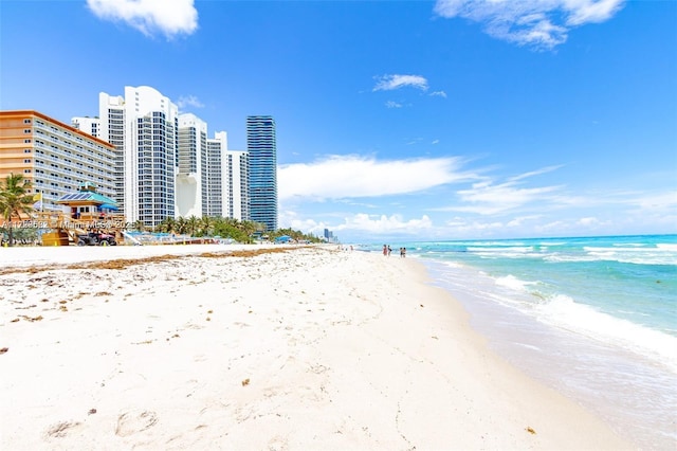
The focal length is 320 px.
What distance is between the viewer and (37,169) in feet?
227

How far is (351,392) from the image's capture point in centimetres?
357

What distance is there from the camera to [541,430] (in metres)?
3.60

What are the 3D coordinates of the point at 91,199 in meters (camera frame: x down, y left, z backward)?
(-2.82, 26.86, -35.16)

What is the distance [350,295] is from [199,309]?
426 cm

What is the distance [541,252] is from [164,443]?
58.1 m

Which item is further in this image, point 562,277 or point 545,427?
point 562,277

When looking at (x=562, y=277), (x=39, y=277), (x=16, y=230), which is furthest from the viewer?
(x=16, y=230)

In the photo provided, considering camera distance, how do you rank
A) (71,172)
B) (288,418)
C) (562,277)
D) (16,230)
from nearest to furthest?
(288,418)
(562,277)
(16,230)
(71,172)

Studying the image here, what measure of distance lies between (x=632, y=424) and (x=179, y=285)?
9.51m

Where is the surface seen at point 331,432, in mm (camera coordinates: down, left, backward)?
(1806, 60, -2822)

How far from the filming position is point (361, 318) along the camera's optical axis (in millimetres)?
6848

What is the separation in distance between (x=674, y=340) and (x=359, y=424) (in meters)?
8.17

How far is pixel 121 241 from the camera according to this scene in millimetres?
40688

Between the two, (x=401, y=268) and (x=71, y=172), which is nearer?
(x=401, y=268)

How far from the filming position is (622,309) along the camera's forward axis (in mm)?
10219

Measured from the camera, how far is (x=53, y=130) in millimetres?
73812

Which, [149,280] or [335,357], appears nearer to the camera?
[335,357]

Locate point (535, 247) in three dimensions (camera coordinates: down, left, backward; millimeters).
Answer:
(4872, -44323, -72625)

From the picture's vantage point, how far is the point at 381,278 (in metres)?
15.7

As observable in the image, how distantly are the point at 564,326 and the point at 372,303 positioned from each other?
192 inches

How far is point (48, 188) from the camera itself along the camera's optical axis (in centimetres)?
7119

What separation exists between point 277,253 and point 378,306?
25.6m
